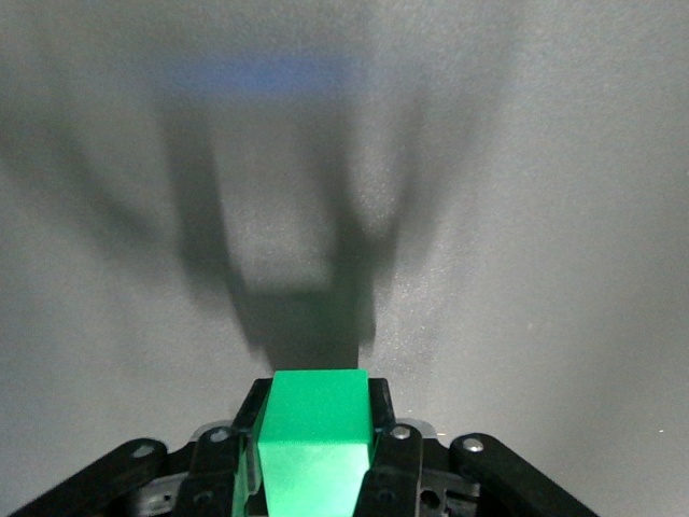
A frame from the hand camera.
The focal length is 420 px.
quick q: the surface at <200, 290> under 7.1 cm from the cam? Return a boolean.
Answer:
false
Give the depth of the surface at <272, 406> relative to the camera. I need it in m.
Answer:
0.135 m
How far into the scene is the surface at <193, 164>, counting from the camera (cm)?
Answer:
12.7 cm
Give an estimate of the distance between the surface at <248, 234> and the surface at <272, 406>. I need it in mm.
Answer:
57 mm
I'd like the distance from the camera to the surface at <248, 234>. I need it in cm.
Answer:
14.0 cm
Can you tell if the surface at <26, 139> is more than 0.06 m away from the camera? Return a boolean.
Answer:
true
